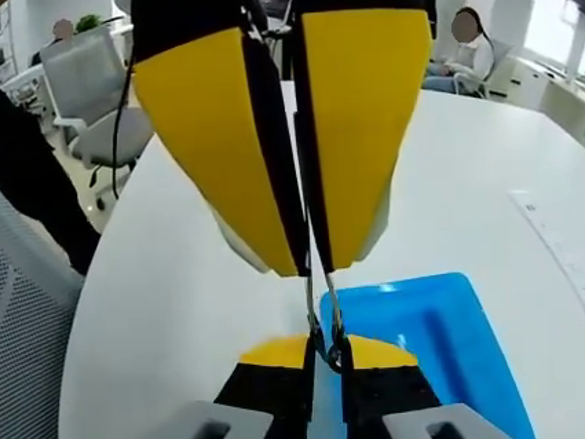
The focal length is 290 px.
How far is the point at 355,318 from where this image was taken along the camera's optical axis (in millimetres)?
220

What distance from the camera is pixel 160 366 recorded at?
200mm

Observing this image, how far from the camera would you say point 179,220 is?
31.9cm

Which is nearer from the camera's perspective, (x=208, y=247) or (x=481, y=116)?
(x=208, y=247)

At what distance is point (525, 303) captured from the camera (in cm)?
22.9

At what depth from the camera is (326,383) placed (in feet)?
0.643

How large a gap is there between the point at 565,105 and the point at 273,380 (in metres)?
3.227

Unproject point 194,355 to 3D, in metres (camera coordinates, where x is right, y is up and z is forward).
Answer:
(-0.082, -0.110, 0.210)

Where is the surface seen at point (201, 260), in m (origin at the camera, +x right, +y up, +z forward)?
(-0.091, -0.041, 0.280)

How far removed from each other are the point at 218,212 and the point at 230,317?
0.208 m

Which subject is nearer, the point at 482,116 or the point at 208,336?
the point at 208,336

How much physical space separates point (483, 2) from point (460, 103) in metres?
3.836

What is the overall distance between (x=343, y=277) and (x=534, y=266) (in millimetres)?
246

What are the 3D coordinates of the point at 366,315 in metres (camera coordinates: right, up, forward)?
(0.058, -0.078, 0.219)

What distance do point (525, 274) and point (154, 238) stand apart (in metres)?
0.426

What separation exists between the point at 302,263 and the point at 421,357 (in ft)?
0.667

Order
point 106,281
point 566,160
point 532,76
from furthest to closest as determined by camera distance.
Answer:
1. point 532,76
2. point 566,160
3. point 106,281

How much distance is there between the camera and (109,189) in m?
1.368

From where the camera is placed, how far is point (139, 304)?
240 mm

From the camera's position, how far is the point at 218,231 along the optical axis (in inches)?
12.13

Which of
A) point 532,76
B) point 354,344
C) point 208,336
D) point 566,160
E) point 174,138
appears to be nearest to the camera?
point 174,138

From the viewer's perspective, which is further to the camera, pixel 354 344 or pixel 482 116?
pixel 482 116

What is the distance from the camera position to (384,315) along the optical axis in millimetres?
225
